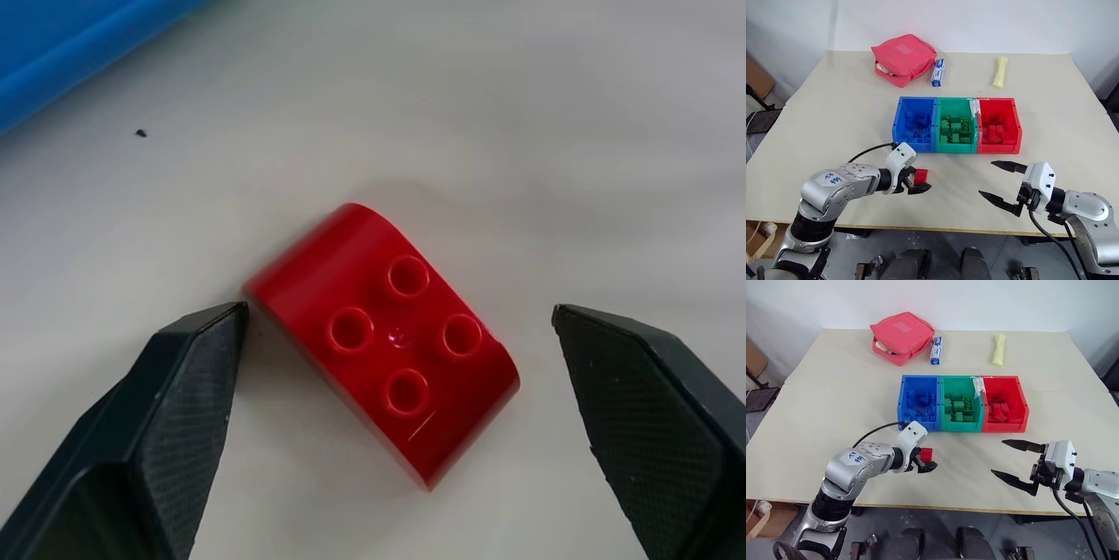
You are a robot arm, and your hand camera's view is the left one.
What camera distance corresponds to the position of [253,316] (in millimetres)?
103

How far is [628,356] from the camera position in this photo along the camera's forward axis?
2.96 inches

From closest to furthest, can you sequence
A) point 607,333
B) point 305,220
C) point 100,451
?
point 100,451 < point 607,333 < point 305,220

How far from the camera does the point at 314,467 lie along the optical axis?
98 millimetres

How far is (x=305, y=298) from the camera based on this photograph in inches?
3.57

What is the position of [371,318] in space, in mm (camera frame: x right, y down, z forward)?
(0, 7, 92)

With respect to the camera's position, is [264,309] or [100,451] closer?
[100,451]

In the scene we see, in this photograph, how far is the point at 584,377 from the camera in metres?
0.09

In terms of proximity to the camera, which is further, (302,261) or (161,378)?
(302,261)

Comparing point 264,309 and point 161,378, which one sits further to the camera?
point 264,309

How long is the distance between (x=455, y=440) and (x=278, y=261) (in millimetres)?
51

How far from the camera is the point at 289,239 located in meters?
0.10

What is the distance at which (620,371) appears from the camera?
7.7 centimetres

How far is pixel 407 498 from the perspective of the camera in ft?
0.33

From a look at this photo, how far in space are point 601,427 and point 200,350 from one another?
7.1 centimetres

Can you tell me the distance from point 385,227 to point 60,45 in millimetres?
71

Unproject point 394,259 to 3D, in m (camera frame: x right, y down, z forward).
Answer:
(0.005, -0.005, 0.095)

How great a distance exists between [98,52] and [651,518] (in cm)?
12.7

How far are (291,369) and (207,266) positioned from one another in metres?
0.03

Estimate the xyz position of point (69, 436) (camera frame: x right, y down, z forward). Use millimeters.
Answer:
(-39, 20, 59)

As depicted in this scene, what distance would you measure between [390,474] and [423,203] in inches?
2.49

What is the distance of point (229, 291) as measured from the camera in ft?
0.33

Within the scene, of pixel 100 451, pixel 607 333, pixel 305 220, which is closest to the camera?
pixel 100 451
